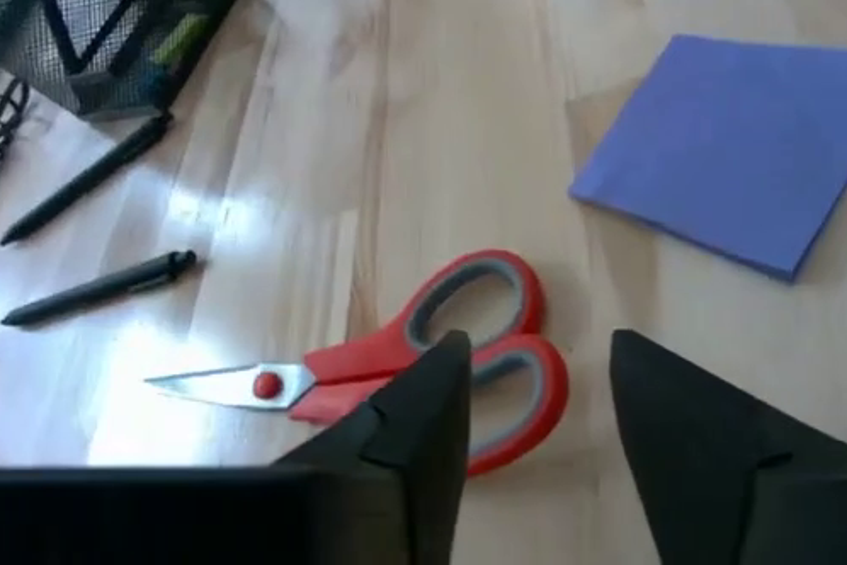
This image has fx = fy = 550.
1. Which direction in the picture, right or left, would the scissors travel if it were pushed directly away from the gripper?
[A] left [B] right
[A]
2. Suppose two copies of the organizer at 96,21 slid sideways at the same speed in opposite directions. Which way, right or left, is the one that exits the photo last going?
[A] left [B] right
[B]
